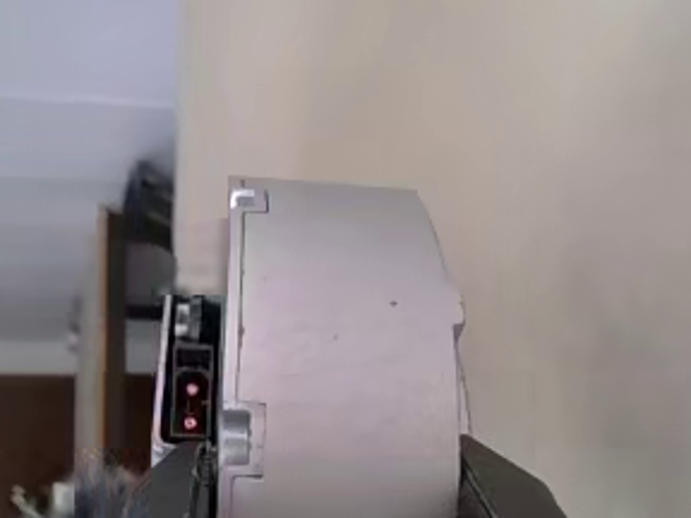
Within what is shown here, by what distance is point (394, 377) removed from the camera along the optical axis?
0.096 m

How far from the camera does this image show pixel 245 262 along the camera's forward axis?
101 mm

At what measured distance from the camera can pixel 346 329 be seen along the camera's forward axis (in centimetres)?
9.8

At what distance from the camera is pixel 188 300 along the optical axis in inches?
4.54

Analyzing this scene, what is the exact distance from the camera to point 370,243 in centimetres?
10.8

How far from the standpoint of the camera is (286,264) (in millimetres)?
102

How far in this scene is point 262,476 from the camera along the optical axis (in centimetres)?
8.8

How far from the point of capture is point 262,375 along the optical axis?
93 millimetres

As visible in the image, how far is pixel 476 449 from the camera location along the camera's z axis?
9.6cm
